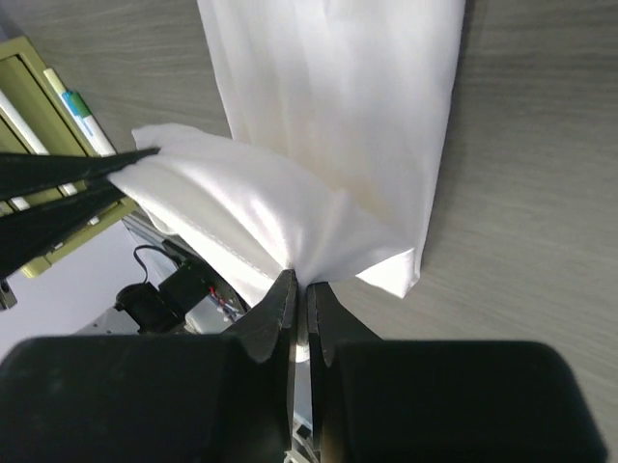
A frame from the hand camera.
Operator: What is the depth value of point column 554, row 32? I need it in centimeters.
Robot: 12.2 cm
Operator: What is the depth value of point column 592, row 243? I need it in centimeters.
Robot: 15.8 cm
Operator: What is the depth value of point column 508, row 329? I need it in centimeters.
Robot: 22.4 cm
